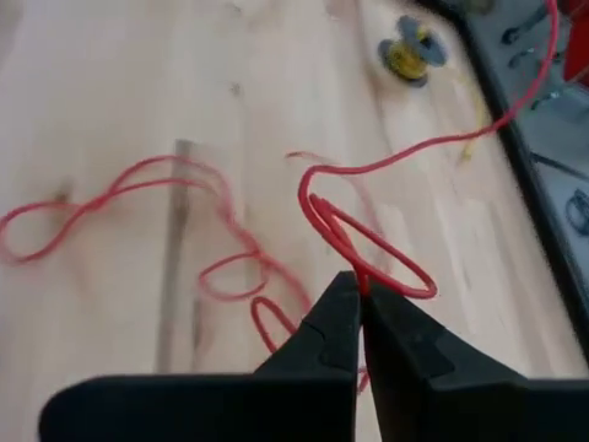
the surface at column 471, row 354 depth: 6.4 cm
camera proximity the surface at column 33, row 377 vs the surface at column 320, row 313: the surface at column 320, row 313
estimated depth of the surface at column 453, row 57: 50.1 cm
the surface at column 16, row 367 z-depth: 16.5 cm
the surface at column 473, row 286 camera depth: 31.1 cm
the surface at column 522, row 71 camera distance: 277.1 cm
